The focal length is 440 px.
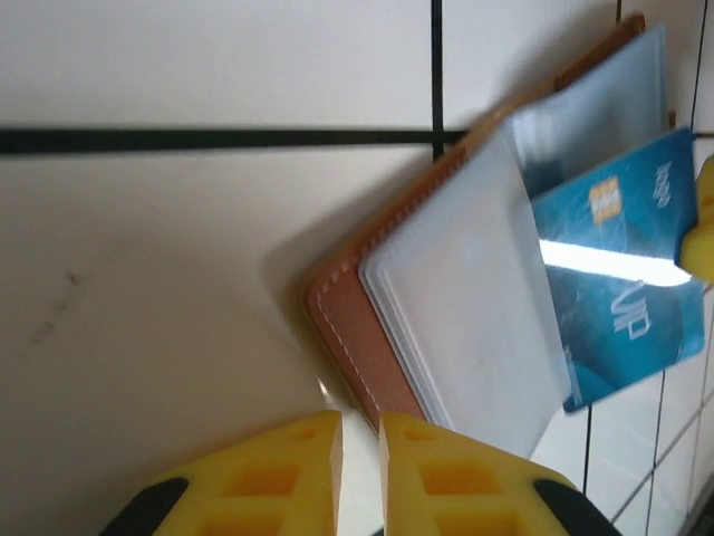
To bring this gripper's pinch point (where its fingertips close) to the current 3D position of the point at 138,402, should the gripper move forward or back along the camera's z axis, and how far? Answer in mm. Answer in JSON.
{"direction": "back", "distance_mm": 22}

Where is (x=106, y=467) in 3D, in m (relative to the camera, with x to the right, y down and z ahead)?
(-0.040, 0.031, 0.070)

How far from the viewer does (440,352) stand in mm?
101

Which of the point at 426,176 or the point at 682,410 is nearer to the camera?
the point at 426,176

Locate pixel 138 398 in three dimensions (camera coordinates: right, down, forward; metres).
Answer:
(-0.035, 0.021, 0.072)

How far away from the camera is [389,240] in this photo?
8.9 centimetres

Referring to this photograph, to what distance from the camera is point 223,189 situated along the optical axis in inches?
2.98

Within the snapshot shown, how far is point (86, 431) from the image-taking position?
0.221 feet

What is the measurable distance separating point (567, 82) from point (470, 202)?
6.6cm

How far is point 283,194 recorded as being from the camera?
0.273 feet

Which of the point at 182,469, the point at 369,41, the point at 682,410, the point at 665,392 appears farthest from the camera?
the point at 682,410

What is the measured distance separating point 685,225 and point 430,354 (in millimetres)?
95

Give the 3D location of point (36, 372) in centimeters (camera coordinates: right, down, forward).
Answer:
(-4.5, 1.4, 6.2)

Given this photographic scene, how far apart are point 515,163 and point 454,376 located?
5.8 cm

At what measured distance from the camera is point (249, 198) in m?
0.079

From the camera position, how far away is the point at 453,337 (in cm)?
10.3

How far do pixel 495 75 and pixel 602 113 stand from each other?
47 mm

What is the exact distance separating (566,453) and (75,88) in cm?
20.5

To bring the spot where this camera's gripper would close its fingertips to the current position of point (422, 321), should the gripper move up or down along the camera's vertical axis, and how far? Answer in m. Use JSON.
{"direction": "up", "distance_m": 0.023}

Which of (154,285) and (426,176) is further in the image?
(426,176)

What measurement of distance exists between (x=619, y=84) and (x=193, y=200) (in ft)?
0.456

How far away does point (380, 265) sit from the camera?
0.087 meters

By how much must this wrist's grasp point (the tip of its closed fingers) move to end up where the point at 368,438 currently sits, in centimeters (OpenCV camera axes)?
(0.2, 0.6, 1.3)

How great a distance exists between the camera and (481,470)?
0.069 m

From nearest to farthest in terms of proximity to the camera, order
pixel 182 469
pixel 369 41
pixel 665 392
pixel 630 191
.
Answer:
pixel 182 469 < pixel 369 41 < pixel 630 191 < pixel 665 392

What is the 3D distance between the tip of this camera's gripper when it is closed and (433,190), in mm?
55
